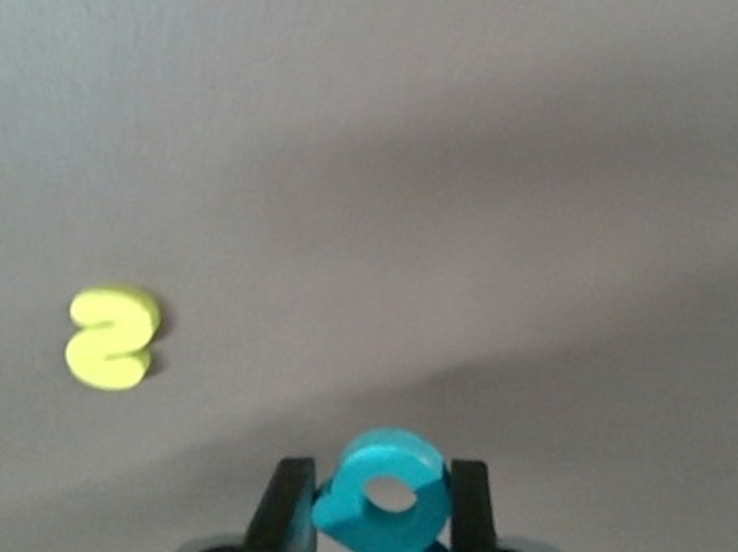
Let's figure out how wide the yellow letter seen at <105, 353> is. Probably around 17 mm.
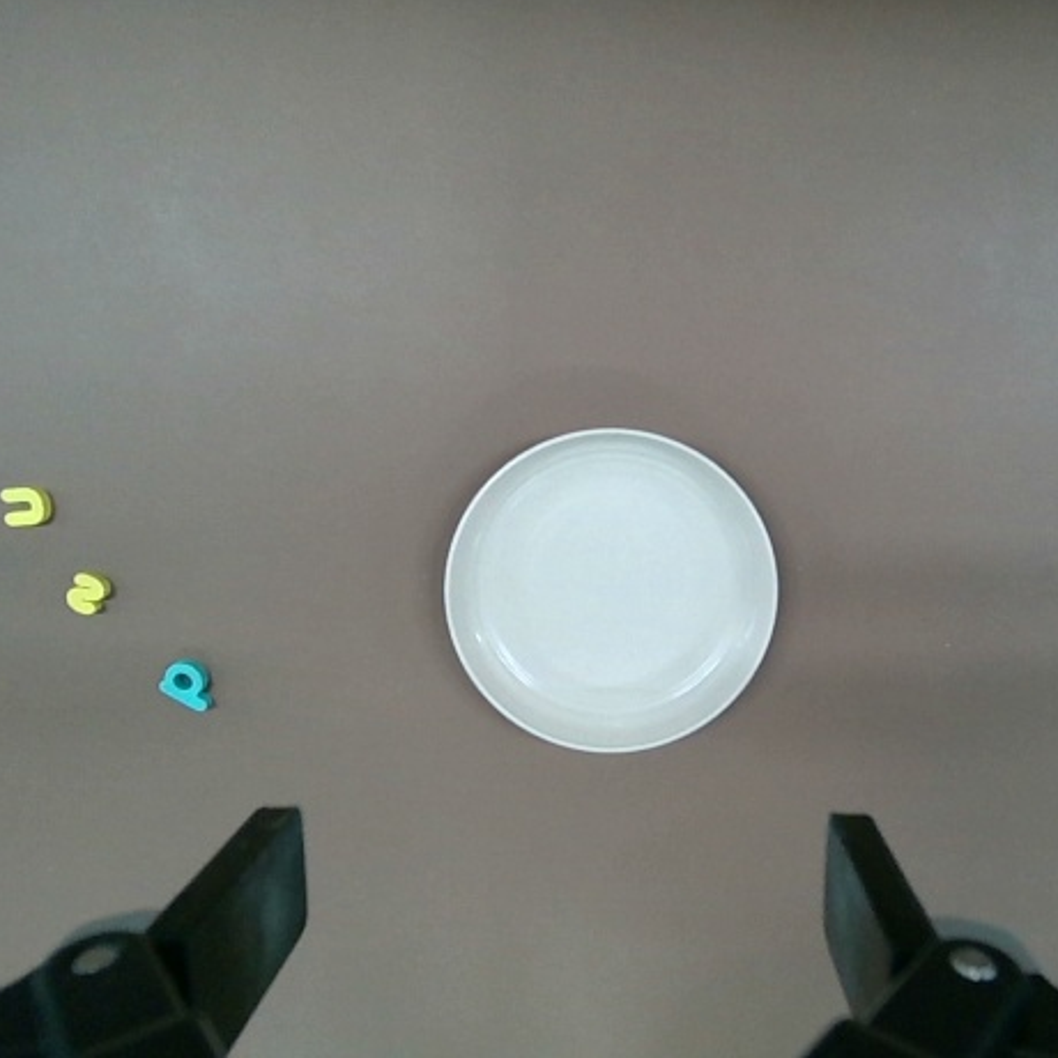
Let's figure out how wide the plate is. Probably around 198 mm.
